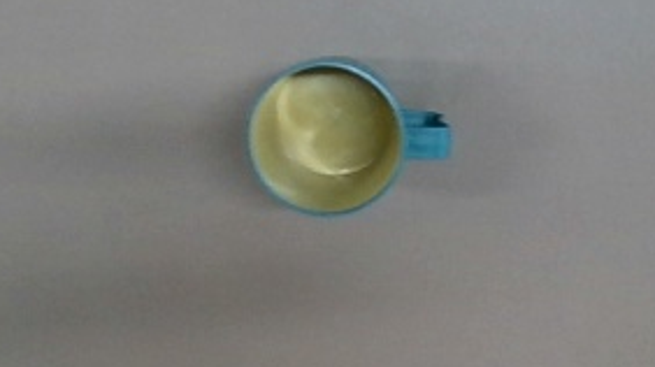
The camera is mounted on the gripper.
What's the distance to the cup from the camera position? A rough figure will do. 55 centimetres
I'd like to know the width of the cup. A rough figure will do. 9 centimetres
